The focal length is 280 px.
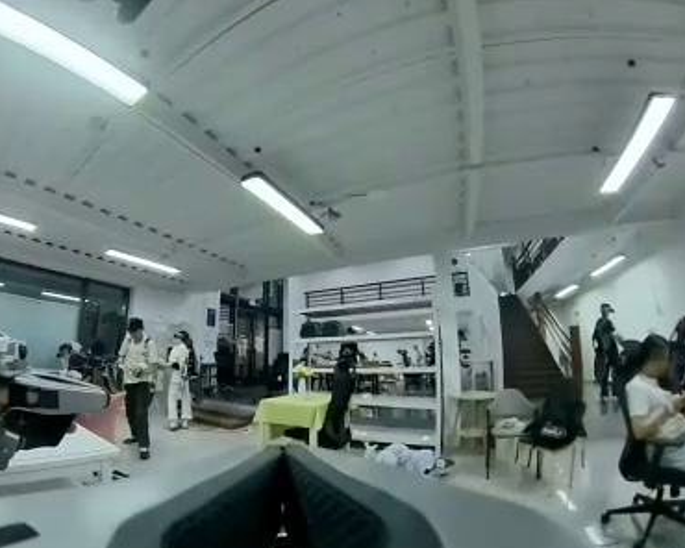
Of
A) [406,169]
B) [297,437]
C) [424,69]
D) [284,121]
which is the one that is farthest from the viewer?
[406,169]

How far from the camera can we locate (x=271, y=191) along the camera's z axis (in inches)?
86.53

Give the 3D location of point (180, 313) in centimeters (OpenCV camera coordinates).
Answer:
(-318.2, 74.4, 488.1)

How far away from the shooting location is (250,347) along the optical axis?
5182 mm

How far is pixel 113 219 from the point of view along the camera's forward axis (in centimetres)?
276.6

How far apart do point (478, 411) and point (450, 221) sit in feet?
7.734

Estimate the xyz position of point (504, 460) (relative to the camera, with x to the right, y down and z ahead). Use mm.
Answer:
(1739, 1804, 2379)

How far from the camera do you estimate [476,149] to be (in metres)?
2.122

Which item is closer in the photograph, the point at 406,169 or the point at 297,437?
the point at 297,437

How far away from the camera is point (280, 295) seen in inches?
232.30

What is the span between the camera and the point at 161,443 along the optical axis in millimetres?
2591

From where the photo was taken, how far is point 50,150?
1.557 metres

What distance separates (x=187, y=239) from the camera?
3.629 meters

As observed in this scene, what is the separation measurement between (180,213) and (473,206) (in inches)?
129.97

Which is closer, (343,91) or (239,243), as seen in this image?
(343,91)

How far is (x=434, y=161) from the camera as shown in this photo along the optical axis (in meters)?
2.586

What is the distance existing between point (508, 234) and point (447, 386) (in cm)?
211.8

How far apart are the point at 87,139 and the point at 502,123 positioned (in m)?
3.326

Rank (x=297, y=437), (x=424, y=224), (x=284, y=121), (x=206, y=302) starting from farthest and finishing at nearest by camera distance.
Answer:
(x=206, y=302), (x=424, y=224), (x=297, y=437), (x=284, y=121)

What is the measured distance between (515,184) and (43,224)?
5782 mm

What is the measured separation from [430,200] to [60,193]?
415.6 cm

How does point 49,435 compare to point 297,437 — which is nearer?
point 49,435

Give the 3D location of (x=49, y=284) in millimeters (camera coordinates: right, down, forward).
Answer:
(-4839, 8, 3130)
